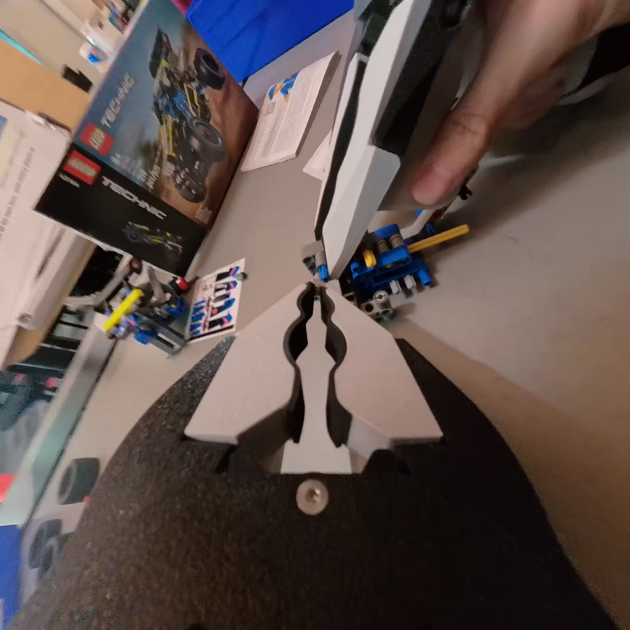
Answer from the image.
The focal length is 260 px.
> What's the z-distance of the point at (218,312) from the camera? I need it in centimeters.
about 26.6 cm
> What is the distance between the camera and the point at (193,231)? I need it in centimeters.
about 32.4 cm
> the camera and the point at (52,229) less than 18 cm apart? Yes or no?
no
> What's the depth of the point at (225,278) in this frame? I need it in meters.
about 0.280 m
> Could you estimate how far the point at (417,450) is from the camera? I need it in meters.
about 0.062 m
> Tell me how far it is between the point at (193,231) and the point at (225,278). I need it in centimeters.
about 9.4 cm
